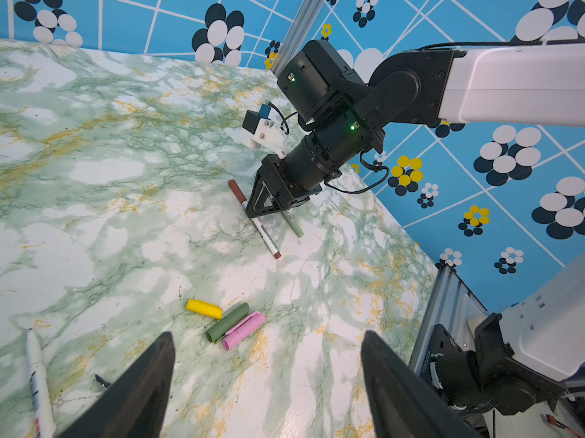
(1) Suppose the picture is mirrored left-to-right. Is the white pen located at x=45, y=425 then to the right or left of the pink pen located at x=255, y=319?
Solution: Right
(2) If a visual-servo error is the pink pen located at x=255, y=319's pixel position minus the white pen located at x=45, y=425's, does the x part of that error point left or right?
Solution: Right
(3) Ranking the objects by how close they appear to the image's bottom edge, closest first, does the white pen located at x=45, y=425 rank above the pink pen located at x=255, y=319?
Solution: Yes
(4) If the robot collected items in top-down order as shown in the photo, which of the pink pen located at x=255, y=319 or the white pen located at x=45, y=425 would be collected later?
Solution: The white pen
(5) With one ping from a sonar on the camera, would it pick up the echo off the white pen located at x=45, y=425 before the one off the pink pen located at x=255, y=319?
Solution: Yes
